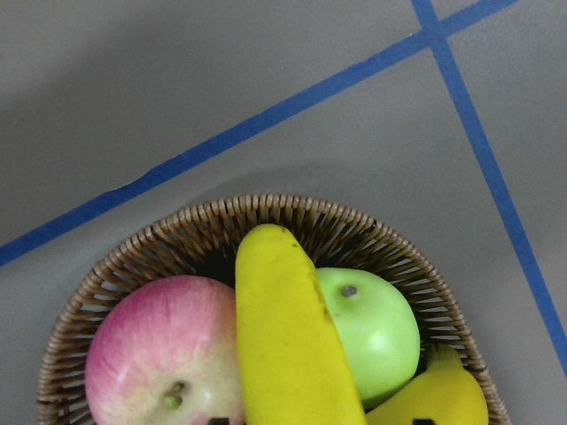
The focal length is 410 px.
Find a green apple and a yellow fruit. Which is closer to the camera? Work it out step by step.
Green apple: at (373, 316), depth ≈ 18.0 cm
Yellow fruit: at (296, 375), depth ≈ 13.3 cm
Depths: 13.3 < 18.0
Closer: yellow fruit
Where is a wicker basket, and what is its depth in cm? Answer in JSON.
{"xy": [193, 241], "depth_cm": 20.7}
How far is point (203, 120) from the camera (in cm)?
22.9
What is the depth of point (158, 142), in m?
0.229
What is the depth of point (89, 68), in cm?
22.1
